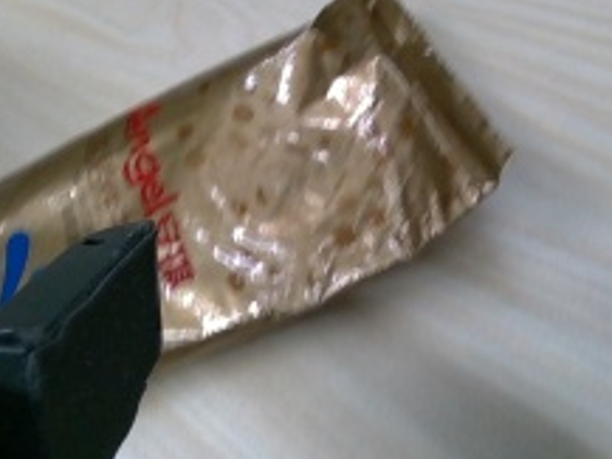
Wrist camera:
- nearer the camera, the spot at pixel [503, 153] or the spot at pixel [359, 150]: the spot at pixel [503, 153]
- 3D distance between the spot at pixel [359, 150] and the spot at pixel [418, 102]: 1.9 cm
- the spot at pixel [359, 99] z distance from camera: 16.3 cm
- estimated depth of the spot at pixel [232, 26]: 23.4 cm
